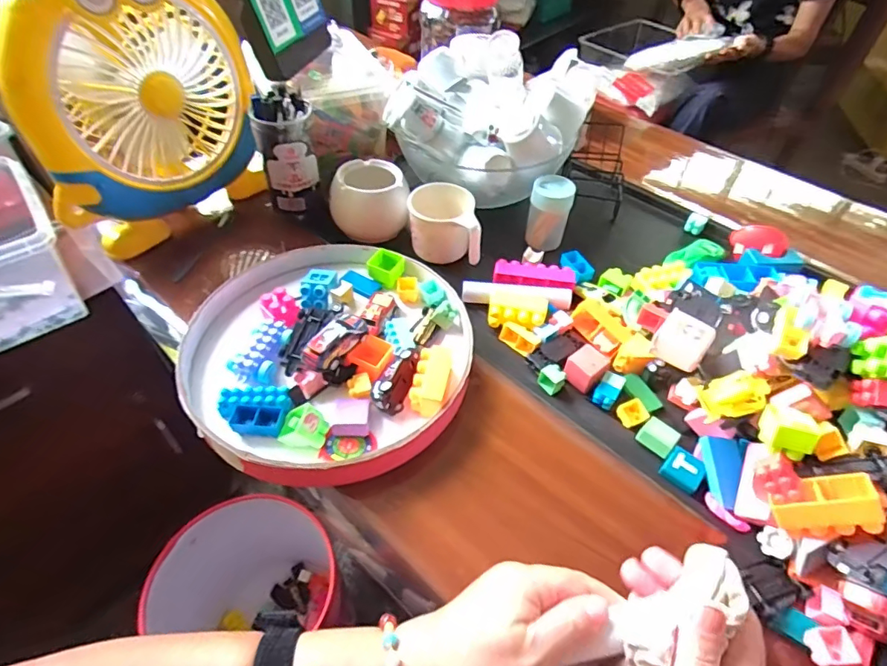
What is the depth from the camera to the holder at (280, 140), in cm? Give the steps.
Opposite edges: (276, 83), (292, 213)
Actual size parallel to the image plane ≈ 15.0 cm
Size in the image = √((292 − 276)² + (213 − 83)²) = 131 px
Focal length ≈ 500 px
Distance = focal length × actual size / size in the image = 500 × 15.0 / 131 = 57.3 cm
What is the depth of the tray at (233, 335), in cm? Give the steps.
Opposite edges: (176, 364), (472, 364)
Actual size parallel to the image plane ≈ 27.0 cm
Size in the image = 472 − 176 = 296 px
Distance = focal length × actual size / size in the image = 500 × 27.0 / 296 = 45.6 cm
